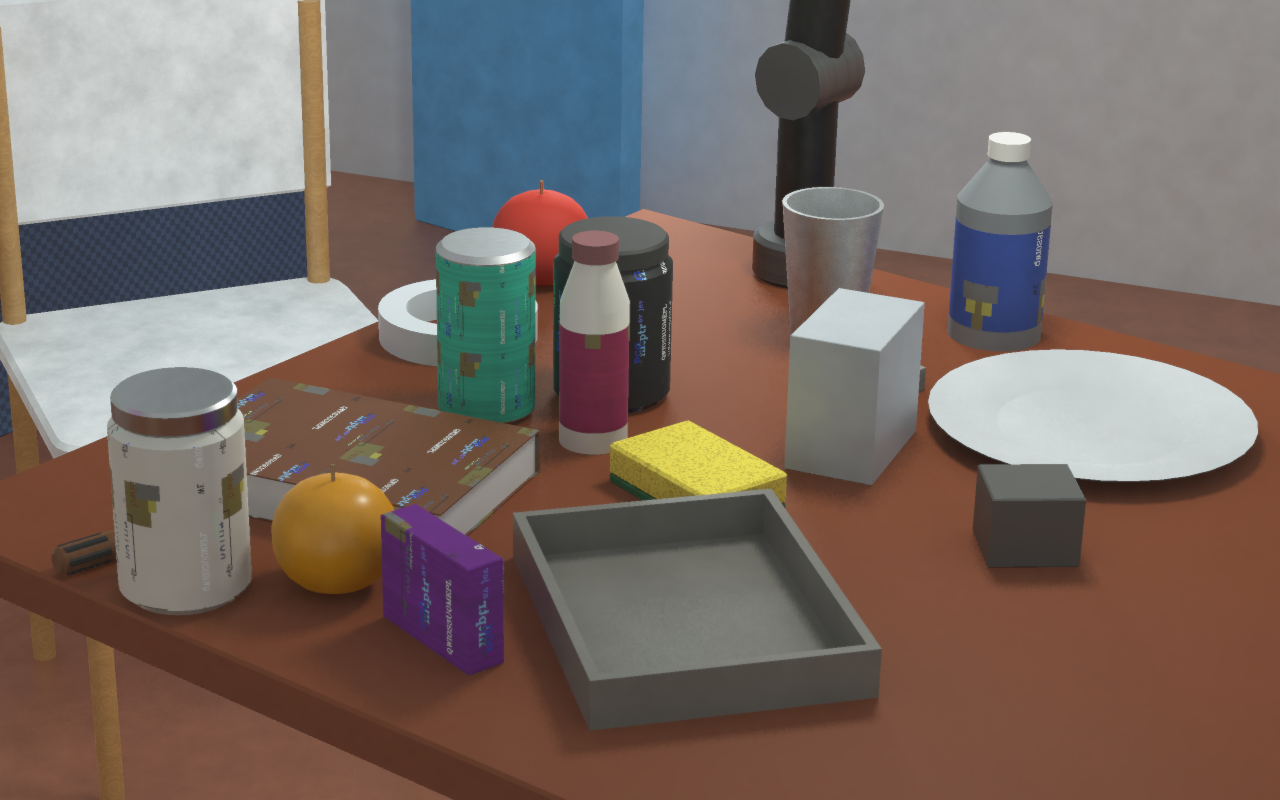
Checking: how far is the can at (486, 324) from the cup at (828, 245)? Use a full sentence.
Answer: distance from the can at (486, 324) to the cup at (828, 245) is roughly 0.9 ft
Which is closer to the camera if you compare the can at (486, 324) and the surface at (151, 534)? Use a full sentence.
Answer: When the can at (486, 324) and the surface at (151, 534) are compared by distance to the camera, the closer is the surface at (151, 534).
If you stretched a string from the surface at (887, 338) straight to the surface at (630, 379), how long would it be? Use a full sentence.
Answer: The surface at (630, 379) lies at a distance from the surface at (887, 338) of about 0.6 ft.
Let me know the depth of the surface at (620, 235). Use a full sentence.
Answer: The estimated depth of the surface at (620, 235) from the camera is 5.4 ft.
What is the Euclidean distance between the surface at (151, 534) and the bottle at (594, 347)? Use a full sentence.
Answer: The Euclidean distance from the surface at (151, 534) to the bottle at (594, 347) measures 1.1 ft.
Not the pixel distance, the real one: how far is the surface at (843, 180) from the surface at (448, 547)? Use a full sentence.
Answer: The distance separating the surface at (843, 180) and the surface at (448, 547) is roughly 10.8 ft.
